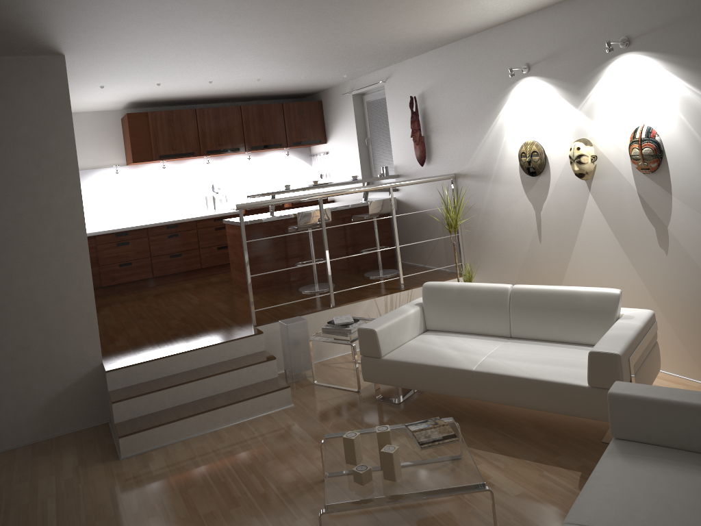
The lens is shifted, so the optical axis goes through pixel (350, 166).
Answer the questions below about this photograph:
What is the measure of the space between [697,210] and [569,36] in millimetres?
1613

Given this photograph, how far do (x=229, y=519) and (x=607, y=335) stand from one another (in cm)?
230

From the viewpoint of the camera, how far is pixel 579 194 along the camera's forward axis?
188 inches

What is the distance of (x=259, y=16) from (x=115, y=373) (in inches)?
109

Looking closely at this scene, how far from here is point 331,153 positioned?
8.69 m

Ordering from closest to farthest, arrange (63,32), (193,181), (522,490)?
(522,490)
(63,32)
(193,181)

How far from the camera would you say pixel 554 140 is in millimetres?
4933

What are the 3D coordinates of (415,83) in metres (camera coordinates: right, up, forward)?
(0.71, 0.92, 6.62)

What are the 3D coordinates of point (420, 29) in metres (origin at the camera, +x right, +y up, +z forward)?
(0.60, 1.18, 5.11)

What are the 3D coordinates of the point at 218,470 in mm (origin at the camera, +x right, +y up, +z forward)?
(-797, -1827, 3607)

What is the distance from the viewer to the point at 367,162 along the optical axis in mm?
8005

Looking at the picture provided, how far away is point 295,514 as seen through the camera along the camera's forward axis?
10.0 feet

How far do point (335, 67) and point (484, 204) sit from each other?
2.24 metres

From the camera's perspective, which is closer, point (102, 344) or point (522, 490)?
point (522, 490)

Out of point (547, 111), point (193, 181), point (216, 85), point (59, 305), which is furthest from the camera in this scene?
point (193, 181)

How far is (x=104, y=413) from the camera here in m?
4.56

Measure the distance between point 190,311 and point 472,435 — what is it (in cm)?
326

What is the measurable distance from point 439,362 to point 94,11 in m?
3.04

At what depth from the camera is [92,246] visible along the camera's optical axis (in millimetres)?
7311

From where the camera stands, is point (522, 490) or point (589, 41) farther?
point (589, 41)

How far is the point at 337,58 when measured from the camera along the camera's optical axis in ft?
20.0

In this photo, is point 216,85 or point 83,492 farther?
point 216,85

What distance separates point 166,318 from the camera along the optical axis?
5.79 meters
